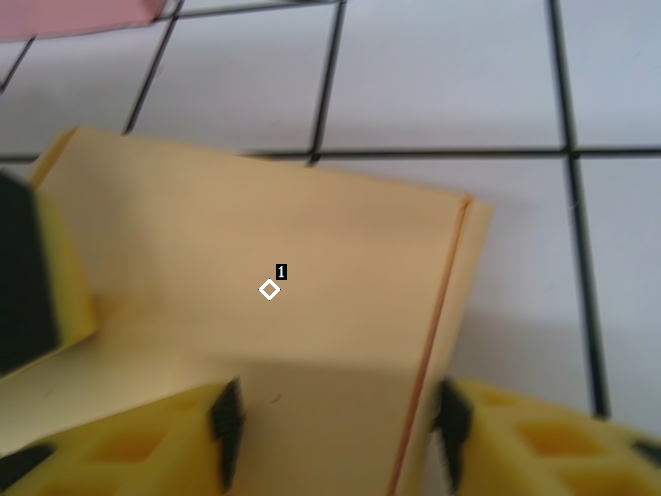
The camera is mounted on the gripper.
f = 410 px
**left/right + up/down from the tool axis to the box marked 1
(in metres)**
left: 0.019 meters, then up: 0.014 meters

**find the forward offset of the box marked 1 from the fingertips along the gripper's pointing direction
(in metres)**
0.026 meters

